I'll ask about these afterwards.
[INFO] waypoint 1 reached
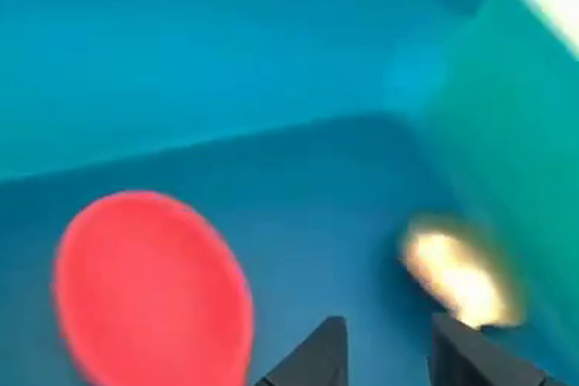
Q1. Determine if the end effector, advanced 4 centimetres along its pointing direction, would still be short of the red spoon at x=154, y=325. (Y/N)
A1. N.

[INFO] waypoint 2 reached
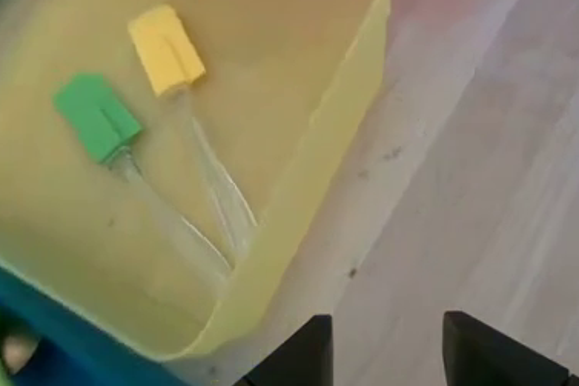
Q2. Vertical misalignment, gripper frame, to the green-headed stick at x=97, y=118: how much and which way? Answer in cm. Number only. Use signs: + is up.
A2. 2.5

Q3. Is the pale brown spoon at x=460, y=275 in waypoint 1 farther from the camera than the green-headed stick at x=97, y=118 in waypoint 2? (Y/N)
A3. N.

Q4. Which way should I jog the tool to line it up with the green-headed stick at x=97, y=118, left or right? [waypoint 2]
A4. left

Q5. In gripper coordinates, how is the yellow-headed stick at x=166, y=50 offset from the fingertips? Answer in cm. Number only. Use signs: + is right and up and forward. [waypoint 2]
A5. (-10.9, 6.3, 20.8)

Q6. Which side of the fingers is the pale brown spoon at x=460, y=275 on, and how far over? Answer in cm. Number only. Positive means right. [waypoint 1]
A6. 2.9

